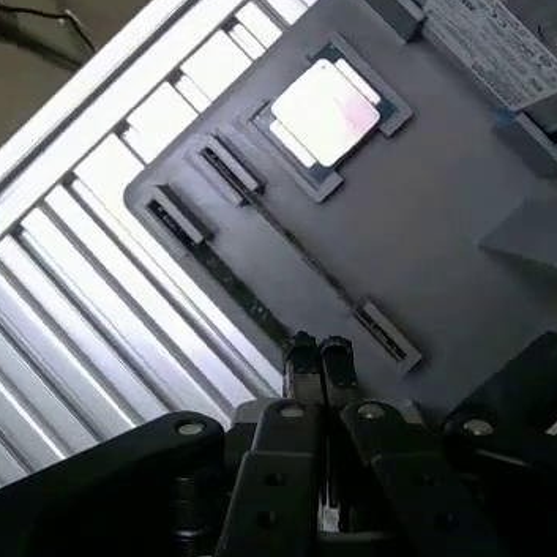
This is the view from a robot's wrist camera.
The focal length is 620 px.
- Would the square silver processor chip at (327, 111) make it through a 1 inch-wide passage? Return a boolean.
- False
